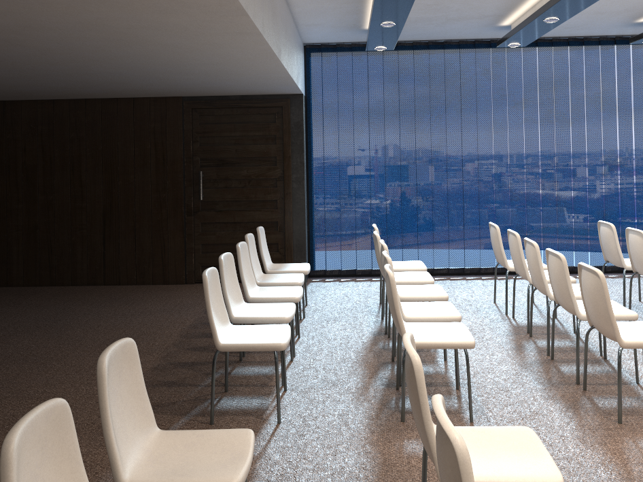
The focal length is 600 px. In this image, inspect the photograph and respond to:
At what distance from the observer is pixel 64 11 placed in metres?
3.20

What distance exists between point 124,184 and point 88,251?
1.00 meters

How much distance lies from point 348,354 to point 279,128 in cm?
360

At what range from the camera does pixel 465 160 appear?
7824 mm

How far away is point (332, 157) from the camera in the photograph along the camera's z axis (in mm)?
7908

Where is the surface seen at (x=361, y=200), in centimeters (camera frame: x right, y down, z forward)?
(54, -55, 796)

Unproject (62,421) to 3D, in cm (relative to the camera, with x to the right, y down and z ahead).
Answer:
(-80, 55, 196)

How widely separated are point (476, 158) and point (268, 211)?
285 cm

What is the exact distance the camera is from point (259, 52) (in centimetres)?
457

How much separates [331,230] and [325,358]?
323 cm

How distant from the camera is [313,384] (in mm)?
4457

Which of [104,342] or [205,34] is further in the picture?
[104,342]

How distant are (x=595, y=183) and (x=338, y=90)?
142 inches

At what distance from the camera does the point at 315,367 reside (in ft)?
15.7

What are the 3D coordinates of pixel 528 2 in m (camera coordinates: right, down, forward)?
(2.10, -2.40, 5.73)

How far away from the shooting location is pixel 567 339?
5319 mm

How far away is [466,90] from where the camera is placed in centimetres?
770

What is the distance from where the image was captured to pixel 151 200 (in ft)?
25.7

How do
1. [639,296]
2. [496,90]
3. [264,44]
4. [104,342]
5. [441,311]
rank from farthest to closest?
[496,90], [639,296], [104,342], [441,311], [264,44]

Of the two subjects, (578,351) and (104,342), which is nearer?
(578,351)

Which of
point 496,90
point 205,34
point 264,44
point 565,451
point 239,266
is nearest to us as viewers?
point 565,451

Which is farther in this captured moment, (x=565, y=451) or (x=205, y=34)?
(x=205, y=34)

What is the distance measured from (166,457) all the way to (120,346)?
47cm
